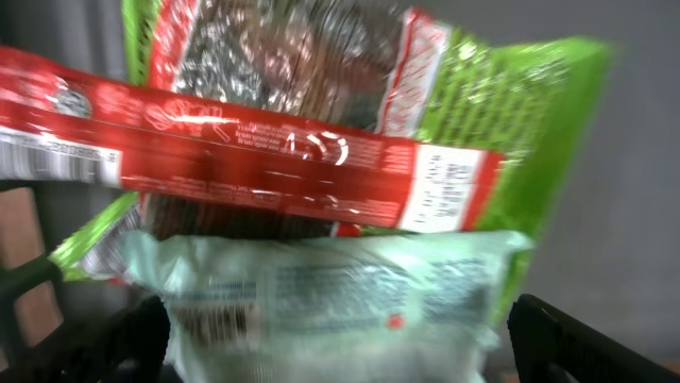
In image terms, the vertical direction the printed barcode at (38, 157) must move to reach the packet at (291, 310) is down.
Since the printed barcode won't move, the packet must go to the left in the image to meet it.
